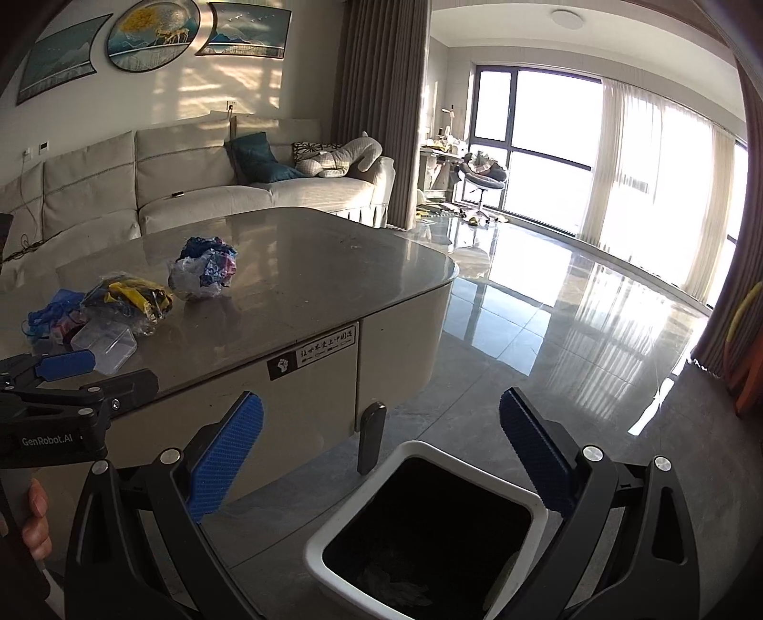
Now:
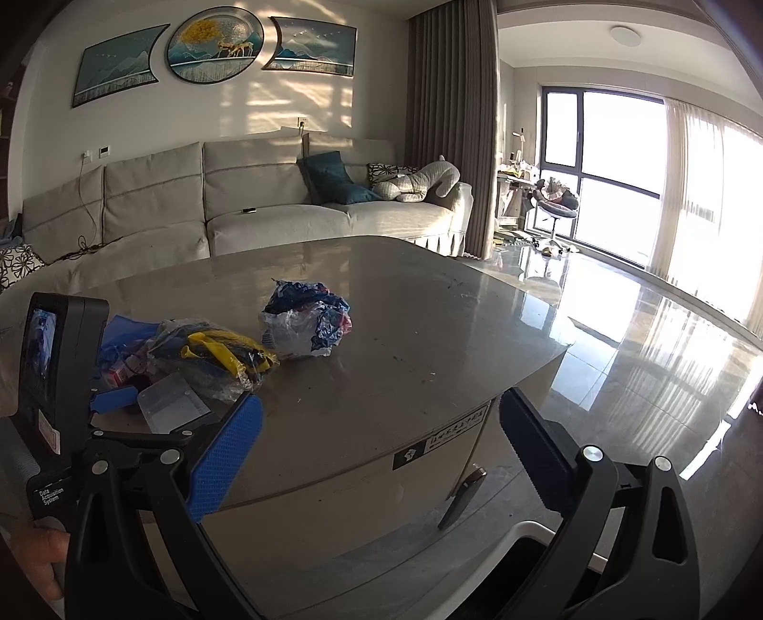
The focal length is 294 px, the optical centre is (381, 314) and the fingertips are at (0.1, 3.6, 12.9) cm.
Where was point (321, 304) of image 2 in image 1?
[211, 251]
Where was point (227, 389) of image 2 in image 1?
[138, 324]
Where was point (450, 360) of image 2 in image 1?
[324, 292]
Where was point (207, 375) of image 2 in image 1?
[124, 314]
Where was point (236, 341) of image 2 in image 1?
[145, 285]
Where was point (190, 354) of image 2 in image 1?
[110, 299]
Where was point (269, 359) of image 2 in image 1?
[168, 297]
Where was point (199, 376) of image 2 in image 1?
[117, 316]
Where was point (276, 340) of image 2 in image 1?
[176, 282]
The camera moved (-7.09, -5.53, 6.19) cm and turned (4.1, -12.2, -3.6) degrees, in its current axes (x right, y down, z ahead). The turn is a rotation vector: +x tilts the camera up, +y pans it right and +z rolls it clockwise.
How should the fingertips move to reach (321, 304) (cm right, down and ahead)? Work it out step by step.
Same point in image 1: (211, 251)
Lens distortion: too large to triangulate
Depth by eye ≈ 28.6 cm
Right of the camera = (x − centre x) × depth ÷ focal length = (321 − 381) × 28.6 ÷ 294 = -5.8 cm
Down from the camera = (y − centre y) × depth ÷ focal length = (304 − 314) × 28.6 ÷ 294 = -1.0 cm
From the fingertips = (right, down, depth) − fingertips = (-5.8, -1.0, 28.6) − (0.1, 3.6, 12.9) = (-5.9, -4.6, 15.7) cm
Is that point where the fingertips would close? no
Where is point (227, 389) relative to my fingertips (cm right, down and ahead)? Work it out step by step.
Same point in image 1: (138, 324)
Lens distortion: too large to triangulate
Depth by eye ≈ 22.8 cm
Right of the camera ≈ -13.6 cm
Down from the camera ≈ 6.6 cm
From the fingertips = (right, down, depth) − fingertips = (-13.6, 6.6, 22.8) − (0.1, 3.6, 12.9) = (-13.7, 3.0, 9.9) cm
Is that point where the fingertips would close? no
